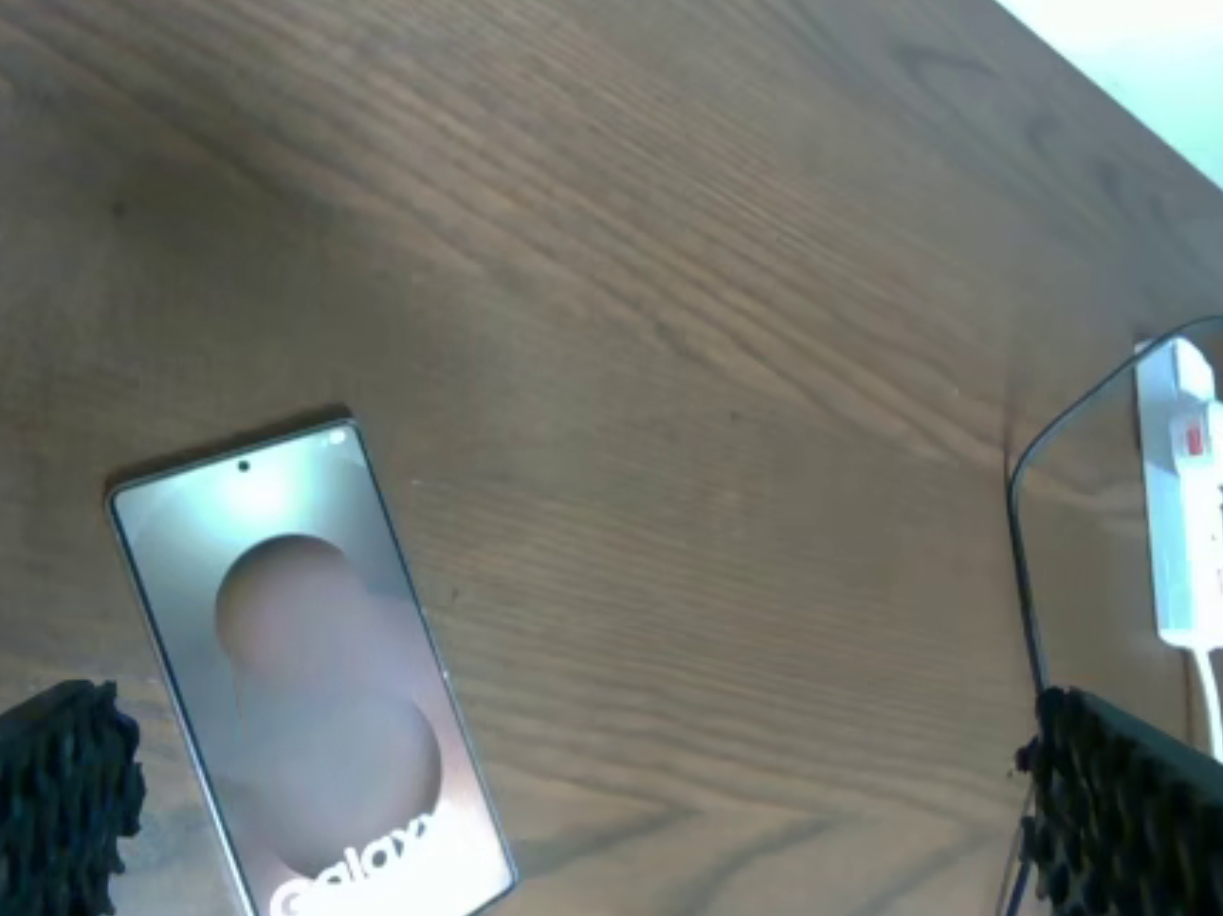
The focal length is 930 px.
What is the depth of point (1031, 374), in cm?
56.1
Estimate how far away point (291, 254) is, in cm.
30.9
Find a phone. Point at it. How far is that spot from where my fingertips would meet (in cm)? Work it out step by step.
Where the fingertips would meet: pixel (592, 741), depth: about 9.5 cm
Phone: pixel (331, 752), depth: about 27.8 cm
Ahead = object depth - fingertip depth = 27.8 - 9.5 = 18.3 cm
Right of the fingertips: about -8.1 cm
Down from the fingertips: about 6.8 cm
Straight-line distance = sqrt(ahead^2 + right^2 + down^2) = sqrt(18.3^2 + (-8.1)^2 + 6.8^2) = 21.1 cm
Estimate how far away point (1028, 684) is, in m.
0.494
